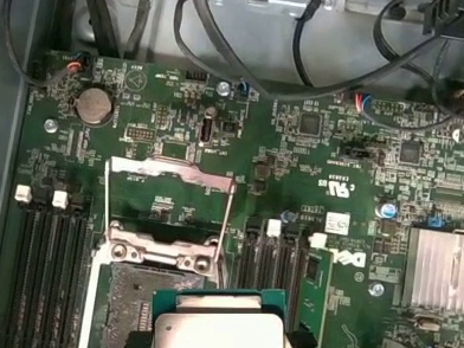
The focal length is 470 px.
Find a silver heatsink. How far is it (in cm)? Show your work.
Pixel: (451, 269)
Edges: (447, 312), (456, 233)
Size in the image = √((456 − 447)² + (312 − 233)²) = 80 px
Real size ≈ 4.2 cm
Distance from the camera = focal length × real size / size in the image = 470 × 4.2 / 80 = 24.7 cm
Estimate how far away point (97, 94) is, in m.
0.265
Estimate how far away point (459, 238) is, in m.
0.252
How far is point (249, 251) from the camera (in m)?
0.258
